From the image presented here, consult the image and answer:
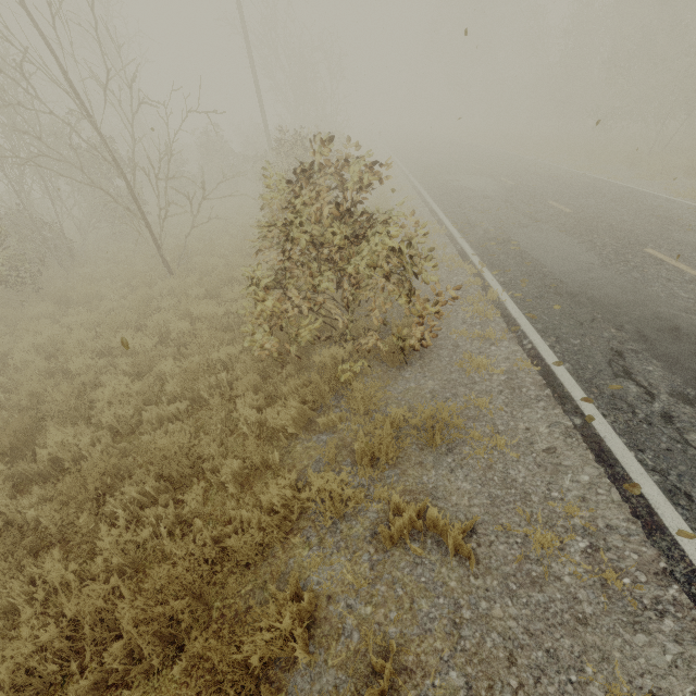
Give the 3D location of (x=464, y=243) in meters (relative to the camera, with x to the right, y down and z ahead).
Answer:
(3.34, -3.00, 9.95)

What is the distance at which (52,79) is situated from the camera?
6.76 m

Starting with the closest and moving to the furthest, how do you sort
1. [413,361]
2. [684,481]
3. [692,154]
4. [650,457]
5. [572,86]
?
[684,481] < [650,457] < [413,361] < [692,154] < [572,86]

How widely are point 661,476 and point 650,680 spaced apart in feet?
6.07

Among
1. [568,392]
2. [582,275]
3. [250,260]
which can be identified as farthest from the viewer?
[250,260]

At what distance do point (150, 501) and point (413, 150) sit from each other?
32.0 meters

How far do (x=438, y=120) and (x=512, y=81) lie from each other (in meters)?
23.6

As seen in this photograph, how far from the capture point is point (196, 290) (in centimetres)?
878

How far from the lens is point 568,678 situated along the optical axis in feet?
8.47

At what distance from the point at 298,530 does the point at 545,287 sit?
6.53 metres

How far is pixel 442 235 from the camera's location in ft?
36.3

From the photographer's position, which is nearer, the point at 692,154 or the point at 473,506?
the point at 473,506

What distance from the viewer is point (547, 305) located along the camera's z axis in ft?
21.6

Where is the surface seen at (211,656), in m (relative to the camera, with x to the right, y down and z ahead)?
(-1.03, 2.33, 2.63)

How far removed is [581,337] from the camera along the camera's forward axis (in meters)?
5.64

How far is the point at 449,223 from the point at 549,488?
9.77 meters

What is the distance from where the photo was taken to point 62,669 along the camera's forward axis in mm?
3109

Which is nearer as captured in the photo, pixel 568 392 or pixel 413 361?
pixel 568 392

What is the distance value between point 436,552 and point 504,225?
393 inches

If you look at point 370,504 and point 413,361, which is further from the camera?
point 413,361

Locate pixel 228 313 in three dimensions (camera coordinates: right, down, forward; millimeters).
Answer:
(-2780, -800, 8125)

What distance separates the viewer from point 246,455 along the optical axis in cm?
431

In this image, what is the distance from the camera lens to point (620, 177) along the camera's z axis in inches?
590
